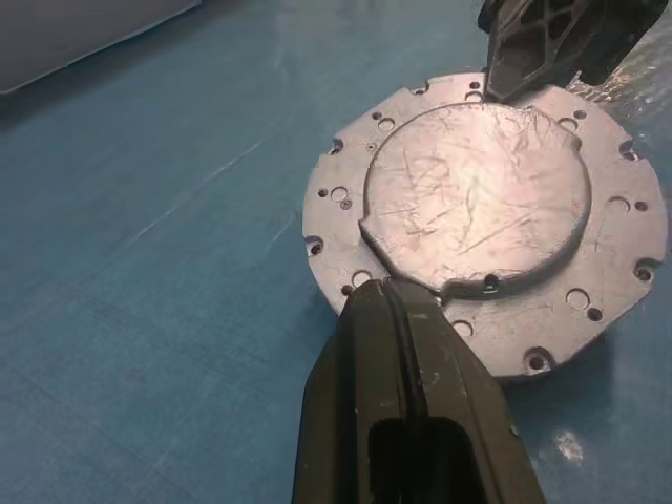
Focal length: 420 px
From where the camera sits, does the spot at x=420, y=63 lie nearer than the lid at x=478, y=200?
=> no
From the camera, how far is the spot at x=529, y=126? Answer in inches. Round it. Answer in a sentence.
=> The distance from the camera to the spot at x=529, y=126 is 5 in.
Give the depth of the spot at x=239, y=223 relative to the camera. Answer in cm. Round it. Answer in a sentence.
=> The spot at x=239, y=223 has a depth from the camera of 21 cm.
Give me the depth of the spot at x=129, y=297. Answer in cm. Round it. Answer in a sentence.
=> The spot at x=129, y=297 is at a depth of 19 cm.
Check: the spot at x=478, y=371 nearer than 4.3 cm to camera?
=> no
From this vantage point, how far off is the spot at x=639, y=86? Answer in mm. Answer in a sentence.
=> The distance between the lens and the spot at x=639, y=86 is 232 mm.
